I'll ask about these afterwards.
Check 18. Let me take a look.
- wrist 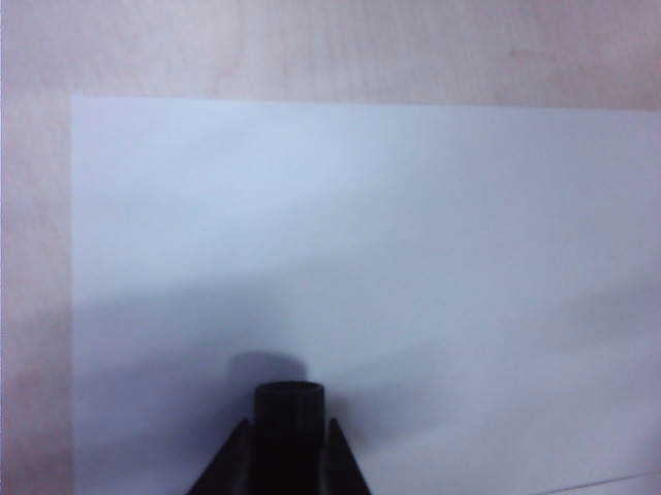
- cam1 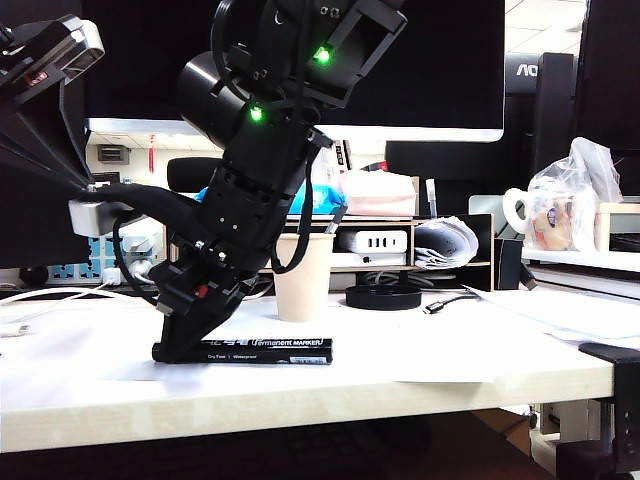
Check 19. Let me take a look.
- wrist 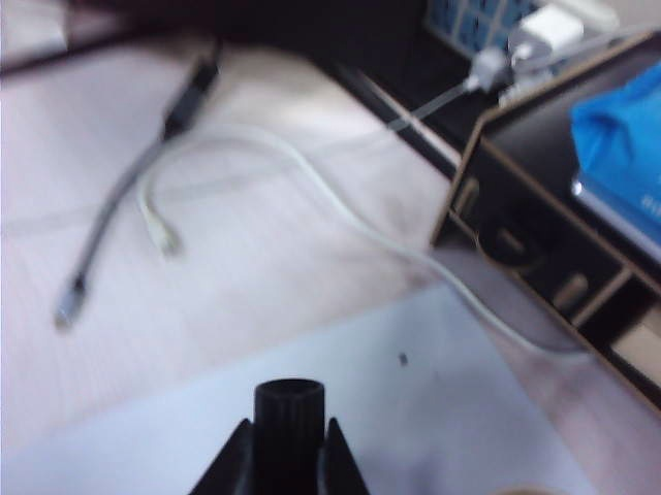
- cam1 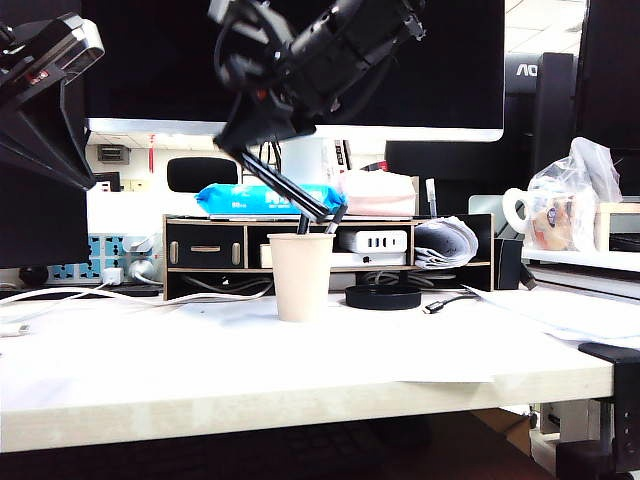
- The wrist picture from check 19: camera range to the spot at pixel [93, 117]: 16.3 in
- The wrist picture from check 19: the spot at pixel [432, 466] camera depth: 10.6 in
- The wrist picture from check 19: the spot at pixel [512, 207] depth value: 10.9 in
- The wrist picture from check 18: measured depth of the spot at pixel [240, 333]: 4.2 in
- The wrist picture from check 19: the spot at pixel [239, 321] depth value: 12.3 in
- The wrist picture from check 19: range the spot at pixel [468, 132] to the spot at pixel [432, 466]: 11.4 in
